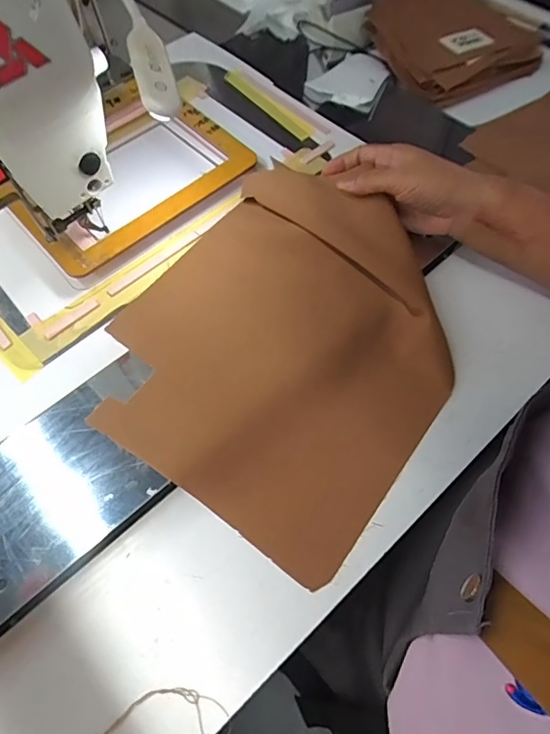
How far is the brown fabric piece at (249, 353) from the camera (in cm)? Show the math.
Edge pixels: (392, 206), (180, 488)
Actual size ≈ 31.9 cm
Size in pixels = √((392 − 180)² + (488 − 206)²) = 353 px
Focal length ≈ 460 px
Distance from the camera = focal length × actual size ÷ size in pixels = 460 × 31.9 ÷ 353 = 41.6 cm
